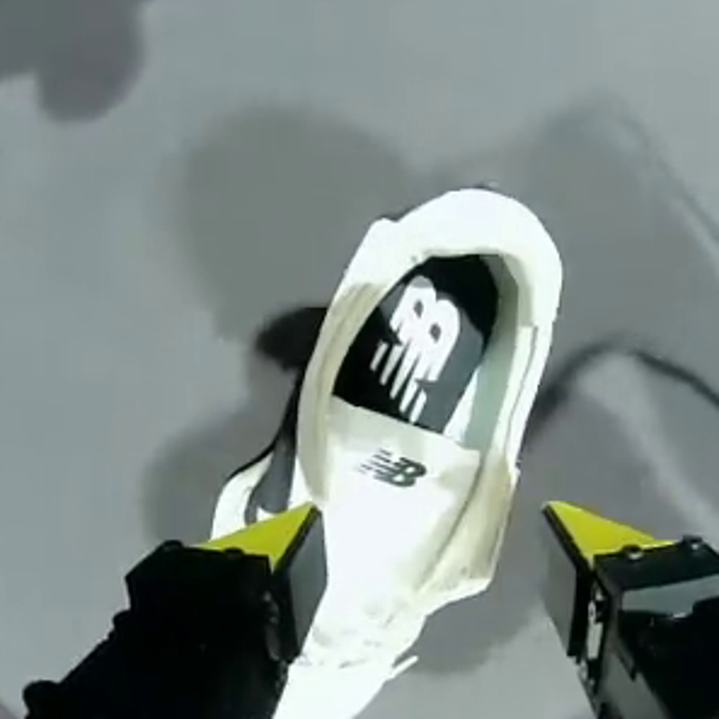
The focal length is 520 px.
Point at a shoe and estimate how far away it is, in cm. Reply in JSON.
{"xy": [456, 279], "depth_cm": 22.2}
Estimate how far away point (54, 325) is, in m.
0.227
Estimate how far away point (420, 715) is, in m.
0.264
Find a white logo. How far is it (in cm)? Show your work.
Location: (424, 323)
Endpoints: (391, 394), (439, 299)
Apparent span = √((439 − 391)² + (394 − 299)²) = 106 px
Actual span ≈ 4.6 cm
Distance = focal length × actual span / apparent span = 520 × 4.6 / 106 = 22.6 cm
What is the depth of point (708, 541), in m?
0.297
